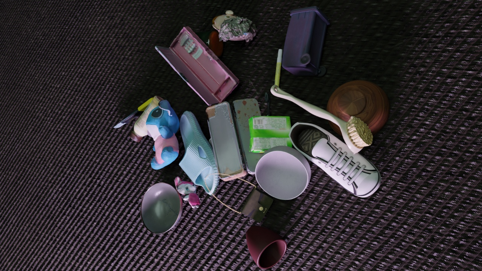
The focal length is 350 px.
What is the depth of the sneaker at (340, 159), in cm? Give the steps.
Edge pixels: (292, 126), (377, 190)
Real size across the view ~ 24.7 cm
Size in the image = sqrt((377 - 292)**2 + (190 - 126)**2) = 106 px
Depth = focal length * real size / size in the image = 350 * 24.7 / 106 = 81.6 cm
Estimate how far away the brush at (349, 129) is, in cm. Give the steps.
Edge pixels: (274, 85), (362, 149)
Real size across the view ~ 25.3 cm
Size in the image = sqrt((362 - 274)**2 + (149 - 85)**2) = 109 px
Depth = focal length * real size / size in the image = 350 * 25.3 / 109 = 81.2 cm
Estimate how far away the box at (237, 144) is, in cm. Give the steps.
Edge pixels: (234, 101), (234, 178)
Real size across the view ~ 21.0 cm
Size in the image = 178 - 101 = 77 px
Depth = focal length * real size / size in the image = 350 * 21.0 / 77 = 95.5 cm
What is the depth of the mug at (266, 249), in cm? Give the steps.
Edge pixels: (264, 226), (264, 268)
Real size across the view ~ 10.4 cm
Size in the image = 268 - 226 = 42 px
Depth = focal length * real size / size in the image = 350 * 10.4 / 42 = 86.7 cm
